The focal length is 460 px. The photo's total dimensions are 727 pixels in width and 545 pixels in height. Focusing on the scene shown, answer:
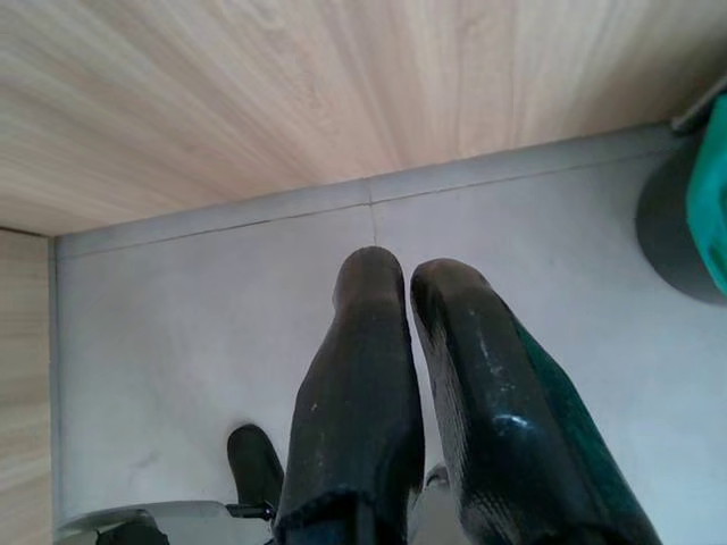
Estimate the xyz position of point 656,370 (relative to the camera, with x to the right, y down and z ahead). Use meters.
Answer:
(0.357, 0.132, 0.565)

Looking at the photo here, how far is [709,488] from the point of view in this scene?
1.758 ft

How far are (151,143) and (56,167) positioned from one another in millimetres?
128

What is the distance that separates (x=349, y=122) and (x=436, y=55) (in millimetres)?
127

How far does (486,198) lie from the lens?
0.633 metres

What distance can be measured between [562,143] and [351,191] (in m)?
0.296

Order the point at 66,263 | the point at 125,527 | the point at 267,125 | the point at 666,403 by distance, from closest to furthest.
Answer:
the point at 125,527, the point at 267,125, the point at 666,403, the point at 66,263

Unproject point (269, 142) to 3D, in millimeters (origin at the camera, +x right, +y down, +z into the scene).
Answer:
(-105, -132, 495)

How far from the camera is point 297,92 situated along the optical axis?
0.401m

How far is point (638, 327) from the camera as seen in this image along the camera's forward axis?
576mm

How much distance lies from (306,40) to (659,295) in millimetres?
520

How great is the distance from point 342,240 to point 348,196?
0.212 feet

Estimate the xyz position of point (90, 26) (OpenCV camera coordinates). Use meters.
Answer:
(-0.180, -0.154, 0.295)

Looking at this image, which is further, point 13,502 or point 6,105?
point 13,502

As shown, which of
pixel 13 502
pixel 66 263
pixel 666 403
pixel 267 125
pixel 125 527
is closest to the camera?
pixel 125 527

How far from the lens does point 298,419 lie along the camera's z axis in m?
0.063

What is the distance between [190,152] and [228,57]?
187mm

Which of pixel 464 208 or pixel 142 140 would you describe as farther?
pixel 464 208

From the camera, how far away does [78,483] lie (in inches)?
28.75

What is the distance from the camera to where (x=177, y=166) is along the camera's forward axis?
533 mm

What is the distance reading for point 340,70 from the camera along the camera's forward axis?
0.375 meters

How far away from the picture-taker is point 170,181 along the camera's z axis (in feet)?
1.903

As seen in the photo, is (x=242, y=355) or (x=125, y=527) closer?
(x=125, y=527)
